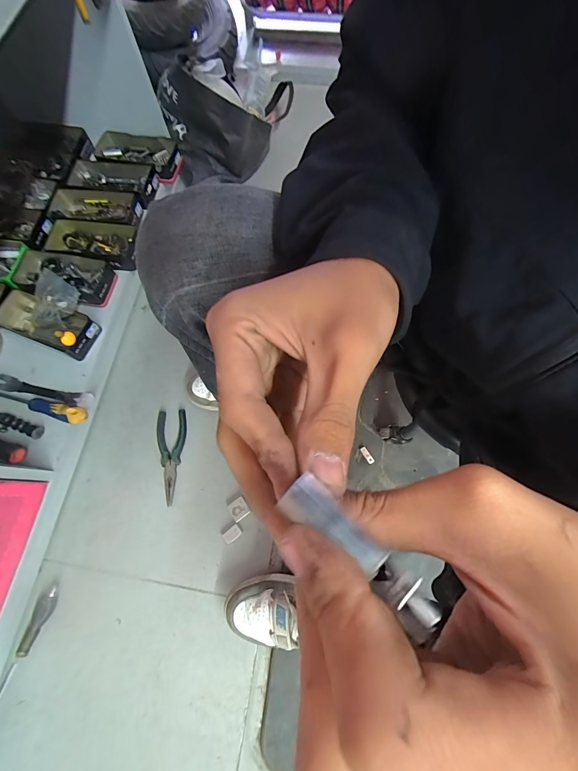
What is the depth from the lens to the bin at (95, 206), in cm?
78.7
